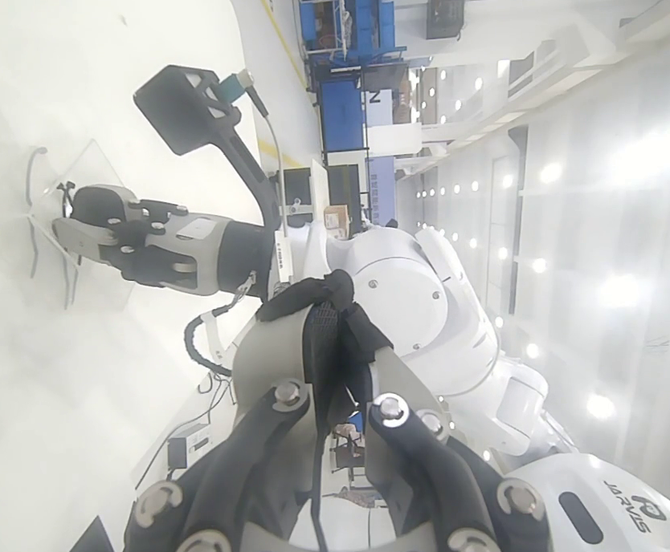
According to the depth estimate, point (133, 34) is 0.44 metres from the camera.
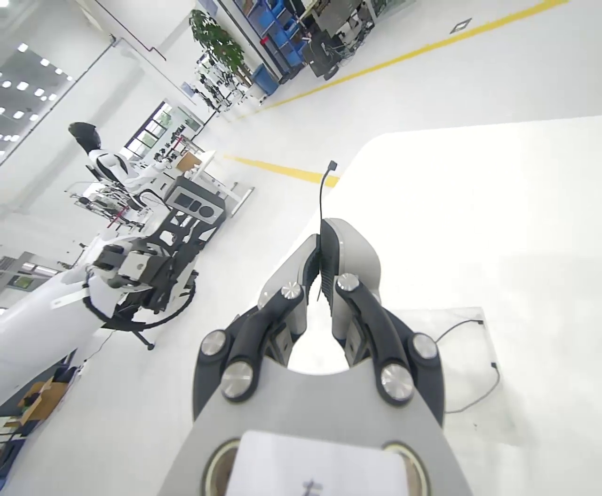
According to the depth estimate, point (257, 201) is 2.43 metres from the camera.
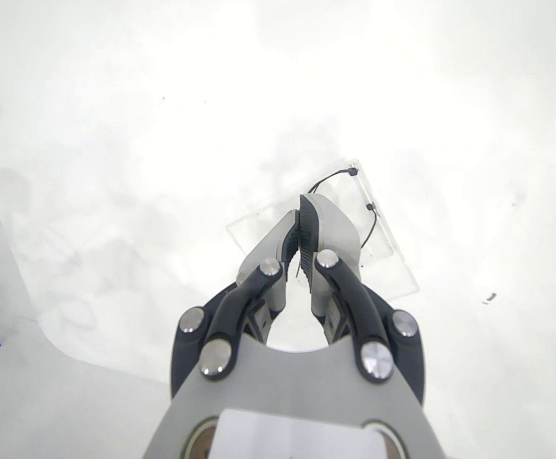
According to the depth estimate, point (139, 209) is 0.21 metres from the camera.
